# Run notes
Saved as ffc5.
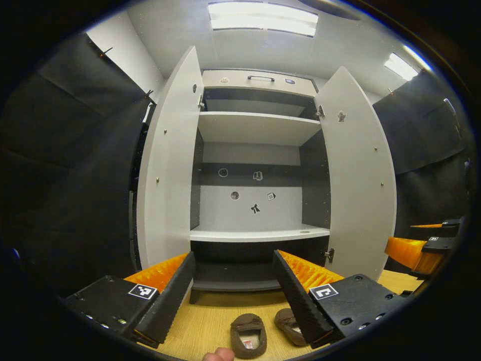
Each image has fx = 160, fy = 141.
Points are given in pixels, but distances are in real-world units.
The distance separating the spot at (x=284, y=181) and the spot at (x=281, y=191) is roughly six centimetres.
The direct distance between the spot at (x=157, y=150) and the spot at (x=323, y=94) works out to sixty centimetres.
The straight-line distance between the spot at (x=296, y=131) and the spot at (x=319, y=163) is seventeen centimetres.
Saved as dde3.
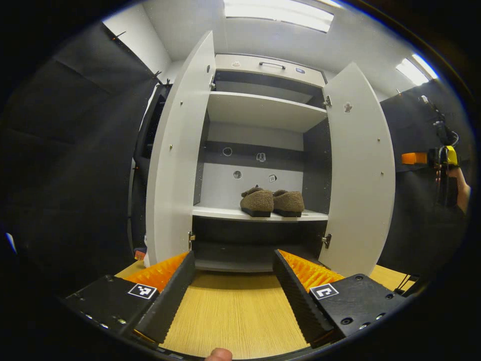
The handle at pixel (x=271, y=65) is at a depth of fifty-two centimetres.
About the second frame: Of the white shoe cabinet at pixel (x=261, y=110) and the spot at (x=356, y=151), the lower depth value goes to the spot at (x=356, y=151).
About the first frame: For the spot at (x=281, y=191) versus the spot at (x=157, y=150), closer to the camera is the spot at (x=157, y=150).
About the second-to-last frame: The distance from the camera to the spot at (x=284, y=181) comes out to seventy-five centimetres.
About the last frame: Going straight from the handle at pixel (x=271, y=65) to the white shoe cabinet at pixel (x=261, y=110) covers twenty-seven centimetres.
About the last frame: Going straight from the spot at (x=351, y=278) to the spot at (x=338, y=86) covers sixty-four centimetres.
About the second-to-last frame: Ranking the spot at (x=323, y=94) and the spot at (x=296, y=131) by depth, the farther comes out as the spot at (x=296, y=131).
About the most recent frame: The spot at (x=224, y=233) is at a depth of sixty-eight centimetres.
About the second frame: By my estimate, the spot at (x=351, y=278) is seven centimetres from the camera.
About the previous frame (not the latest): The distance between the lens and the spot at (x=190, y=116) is forty centimetres.
